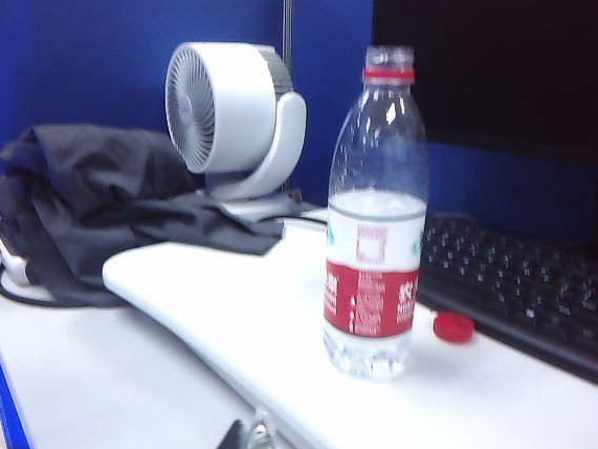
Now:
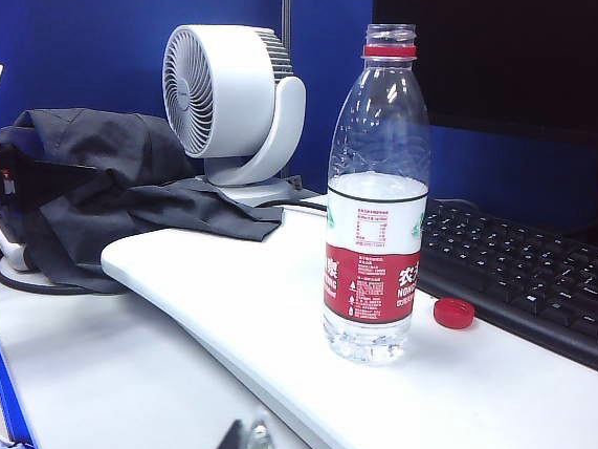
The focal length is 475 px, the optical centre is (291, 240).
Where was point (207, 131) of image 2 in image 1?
[209, 147]
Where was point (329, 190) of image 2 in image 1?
[329, 206]
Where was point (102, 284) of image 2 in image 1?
[102, 298]
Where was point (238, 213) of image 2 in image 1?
[239, 228]
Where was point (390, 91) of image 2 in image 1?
[388, 111]
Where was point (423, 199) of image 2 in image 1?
[422, 217]
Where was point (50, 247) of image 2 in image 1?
[52, 261]
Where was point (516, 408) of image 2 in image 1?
[516, 424]
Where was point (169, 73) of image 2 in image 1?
[171, 91]
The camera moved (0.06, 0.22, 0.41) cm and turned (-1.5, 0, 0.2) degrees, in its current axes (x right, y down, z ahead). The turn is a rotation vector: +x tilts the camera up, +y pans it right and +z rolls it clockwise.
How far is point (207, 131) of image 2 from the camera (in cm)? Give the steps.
In image 1: (209, 147)
Lens distortion: small
With the camera's turn undone = (209, 147) rotated by (1.5, 0, -0.2) degrees = (208, 134)
Parallax in y = 134 − 131 = 3 px, too small to triangulate
Depth by eye ≈ 71.5 cm
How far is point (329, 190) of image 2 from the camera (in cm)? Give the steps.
In image 1: (329, 206)
Lens distortion: small
With the camera's turn undone = (329, 206) rotated by (1.5, 0, -0.2) degrees = (329, 193)
Parallax in y = 193 − 190 = 3 px, too small to triangulate
Depth by eye ≈ 32.4 cm
